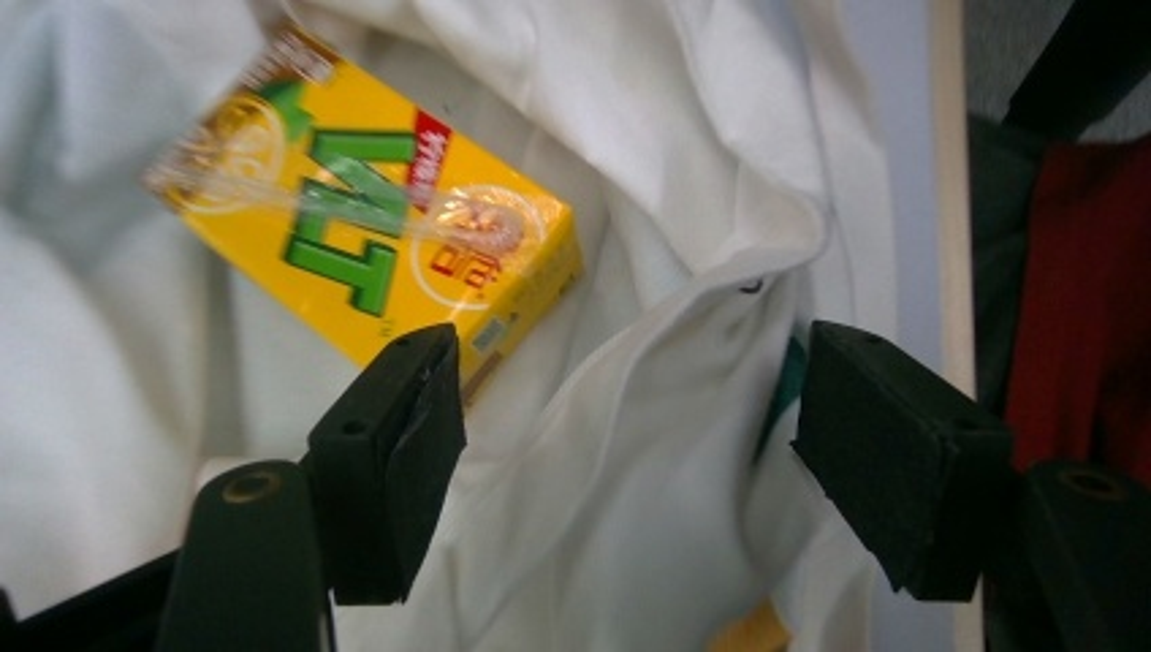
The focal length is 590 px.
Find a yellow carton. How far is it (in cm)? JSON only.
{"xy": [318, 142], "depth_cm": 16.1}
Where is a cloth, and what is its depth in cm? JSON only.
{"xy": [677, 110], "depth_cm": 17.7}
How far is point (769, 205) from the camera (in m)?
0.17
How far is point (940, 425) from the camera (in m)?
0.07
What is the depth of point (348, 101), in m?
0.16
